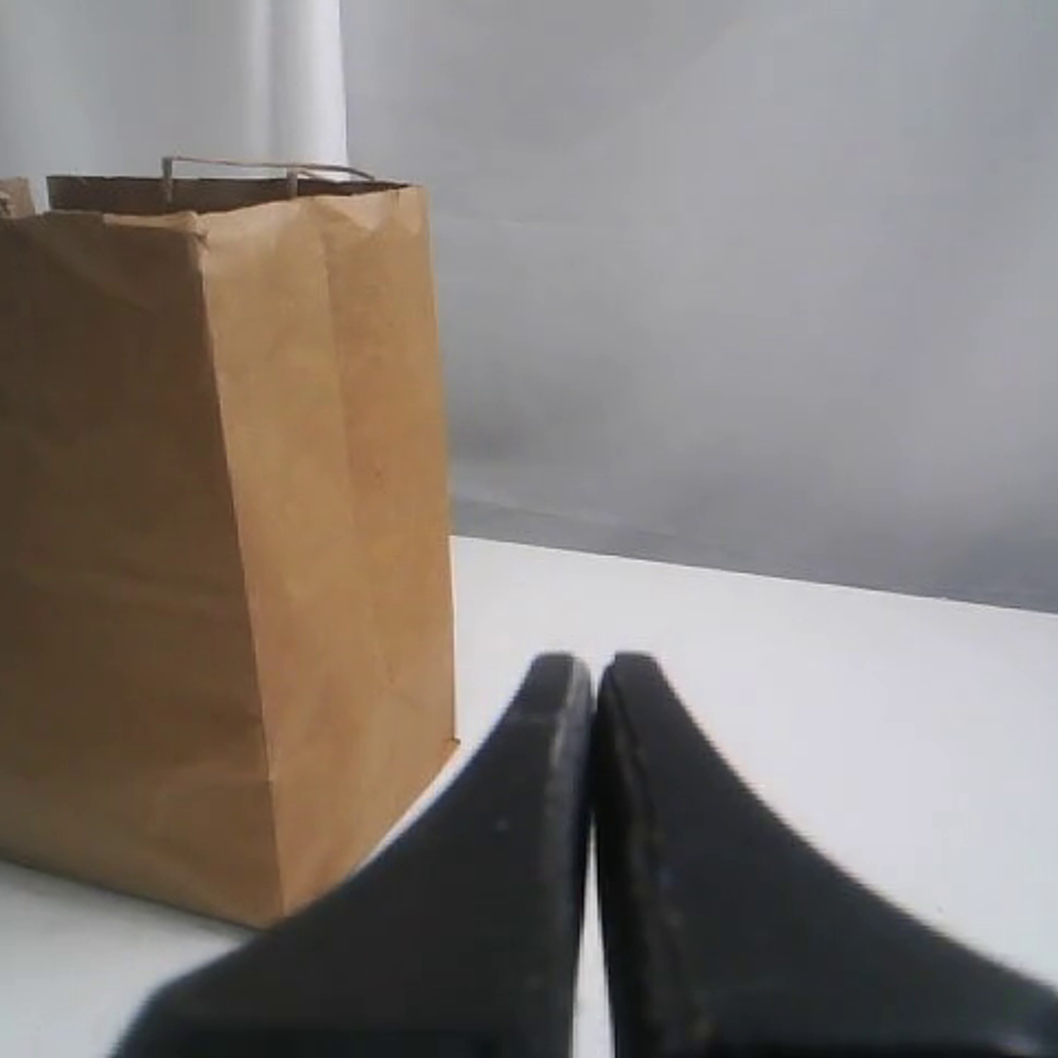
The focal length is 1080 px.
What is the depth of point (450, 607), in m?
0.516
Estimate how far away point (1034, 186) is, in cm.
70.2
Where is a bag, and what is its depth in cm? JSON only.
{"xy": [166, 578], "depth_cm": 38.2}
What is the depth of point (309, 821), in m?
0.426
